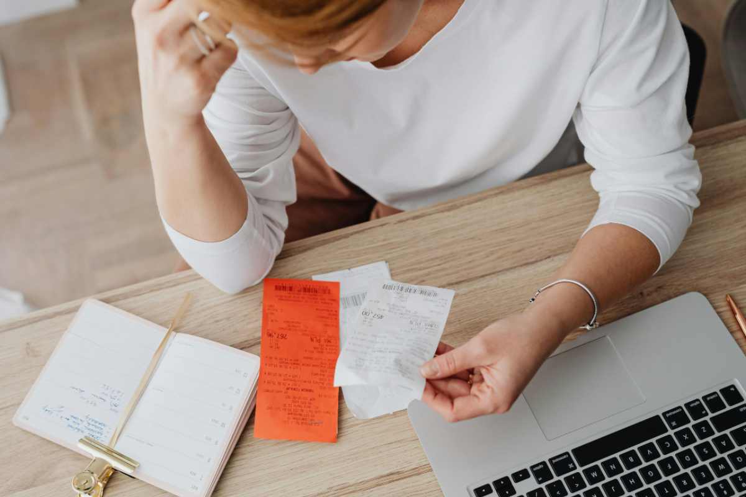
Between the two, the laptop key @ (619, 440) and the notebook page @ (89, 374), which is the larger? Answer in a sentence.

In reality, between the laptop key @ (619, 440) and the notebook page @ (89, 374), the bigger object is the notebook page.

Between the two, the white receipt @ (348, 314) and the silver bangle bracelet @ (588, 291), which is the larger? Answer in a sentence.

In reality, between the white receipt @ (348, 314) and the silver bangle bracelet @ (588, 291), the bigger object is the white receipt.

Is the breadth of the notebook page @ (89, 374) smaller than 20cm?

yes

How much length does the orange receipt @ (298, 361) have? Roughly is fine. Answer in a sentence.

Based on the photo, the length of the orange receipt @ (298, 361) is estimated at 17cm.

